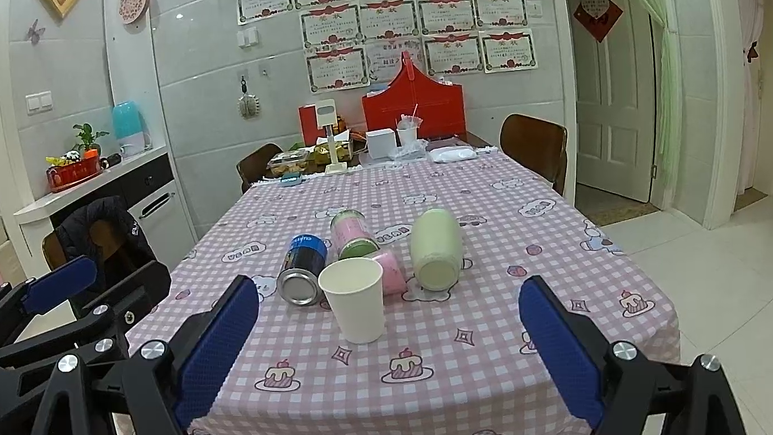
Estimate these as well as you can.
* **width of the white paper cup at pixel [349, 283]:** 6.0 centimetres
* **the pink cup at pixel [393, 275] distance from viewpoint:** 44.3 centimetres
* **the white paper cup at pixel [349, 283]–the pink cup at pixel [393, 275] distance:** 8.6 centimetres
